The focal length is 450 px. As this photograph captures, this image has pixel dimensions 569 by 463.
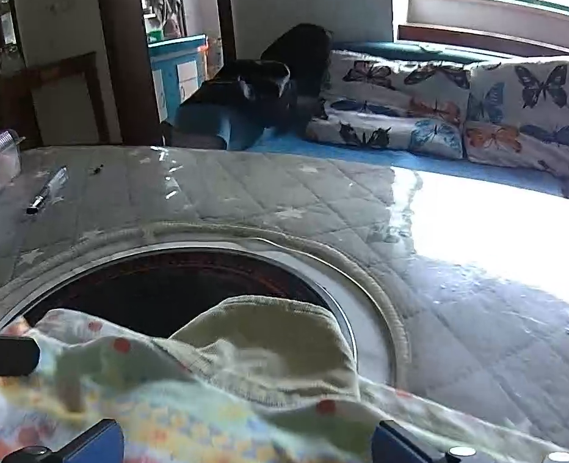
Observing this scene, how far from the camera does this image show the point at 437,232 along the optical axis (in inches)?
14.02

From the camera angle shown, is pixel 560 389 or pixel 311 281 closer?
pixel 560 389

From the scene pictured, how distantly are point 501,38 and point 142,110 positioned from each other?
2069mm

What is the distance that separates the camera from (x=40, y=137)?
291.1cm

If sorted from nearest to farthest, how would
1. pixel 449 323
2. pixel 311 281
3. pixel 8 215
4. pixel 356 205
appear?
pixel 449 323, pixel 311 281, pixel 356 205, pixel 8 215

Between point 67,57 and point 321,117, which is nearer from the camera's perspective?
point 321,117

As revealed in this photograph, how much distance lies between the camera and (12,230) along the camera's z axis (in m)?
0.42

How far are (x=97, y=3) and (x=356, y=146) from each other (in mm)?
1826

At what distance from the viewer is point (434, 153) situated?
154.4cm

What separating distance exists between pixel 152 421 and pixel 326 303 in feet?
0.45

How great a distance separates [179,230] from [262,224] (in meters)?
0.07

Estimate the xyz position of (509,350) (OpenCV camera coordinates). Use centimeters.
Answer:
(13.0, 6.2, 23.1)

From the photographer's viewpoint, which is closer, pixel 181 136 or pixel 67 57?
pixel 181 136

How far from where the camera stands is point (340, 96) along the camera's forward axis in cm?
178.7

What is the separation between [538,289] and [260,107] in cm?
130.9

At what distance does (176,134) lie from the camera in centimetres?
146.8

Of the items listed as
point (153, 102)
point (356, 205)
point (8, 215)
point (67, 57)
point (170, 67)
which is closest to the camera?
point (356, 205)

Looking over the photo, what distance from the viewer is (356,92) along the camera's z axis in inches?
69.22

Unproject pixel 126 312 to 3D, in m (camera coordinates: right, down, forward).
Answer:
(-0.106, 0.052, 0.286)

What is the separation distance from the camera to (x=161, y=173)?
1.695ft

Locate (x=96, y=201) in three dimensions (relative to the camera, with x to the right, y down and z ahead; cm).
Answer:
(-20.0, -3.8, 46.0)

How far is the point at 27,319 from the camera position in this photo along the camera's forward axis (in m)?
0.28

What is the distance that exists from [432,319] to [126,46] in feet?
8.80
